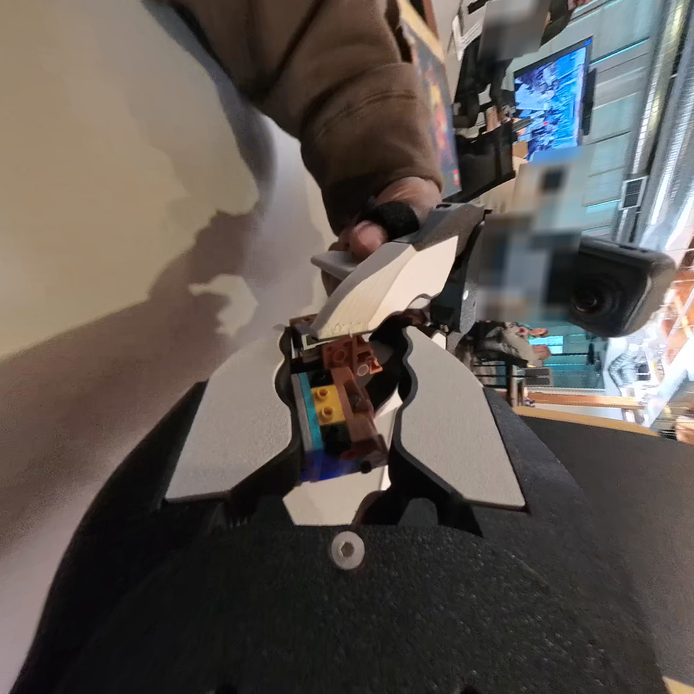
Q: Okay, the spot at pixel (82, 151) versus the spot at pixel (635, 450): which one's closer to the camera?
A: spot at pixel (82, 151)
Q: What depth would a depth sensor at the camera report for the spot at pixel (96, 188) in mm? Leave out the unit.
A: 165
Q: What's the straight distance from the spot at pixel (466, 131) over to the spot at pixel (447, 598) in mm? Leave out the unit.
A: 4915
Q: distance from the spot at pixel (82, 151) to the spot at pixel (508, 485) in mm? Leave out the unit.
A: 248
Q: camera to the spot at pixel (466, 131) distance pls
(in mm) Leave out the unit.
A: 3763
Q: how about the spot at pixel (508, 485), is it farther than 44 millimeters from the camera
A: yep
Q: How far apart, point to point, are the spot at pixel (96, 188) and the spot at pixel (107, 423) in mm? Leave out the unit.
A: 133
